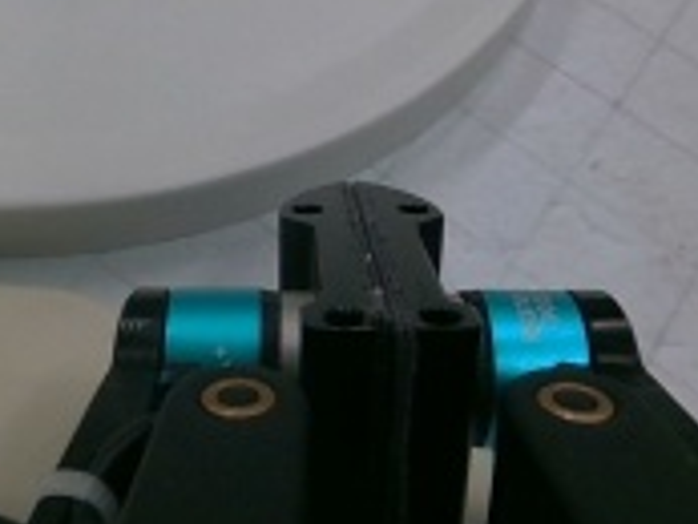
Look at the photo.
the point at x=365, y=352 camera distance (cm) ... 7.0
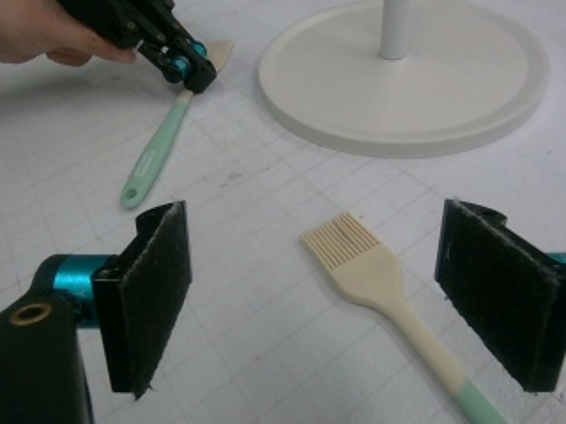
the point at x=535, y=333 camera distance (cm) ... 7.1
